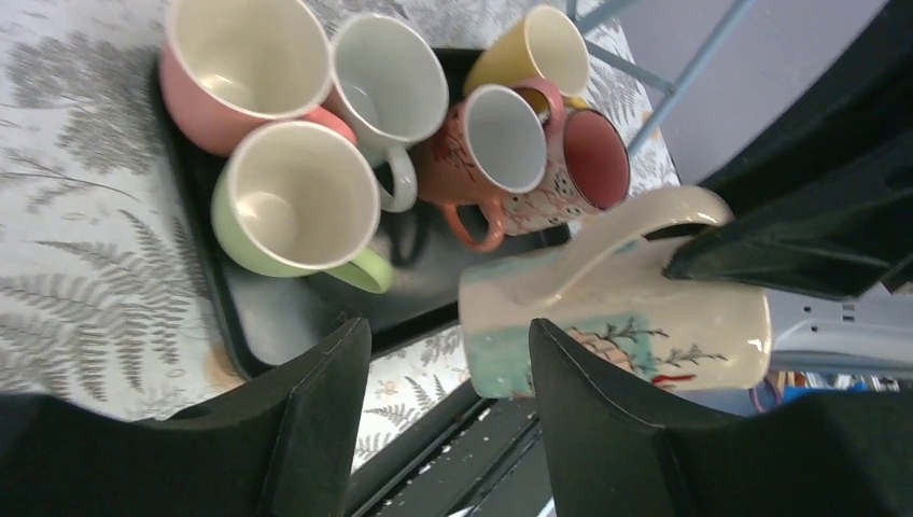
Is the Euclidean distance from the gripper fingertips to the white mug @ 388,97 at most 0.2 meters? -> No.
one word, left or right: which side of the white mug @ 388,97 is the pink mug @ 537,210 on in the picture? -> Right.
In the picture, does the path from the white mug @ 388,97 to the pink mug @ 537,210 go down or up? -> Down.
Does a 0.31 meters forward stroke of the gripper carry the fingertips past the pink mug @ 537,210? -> Yes.
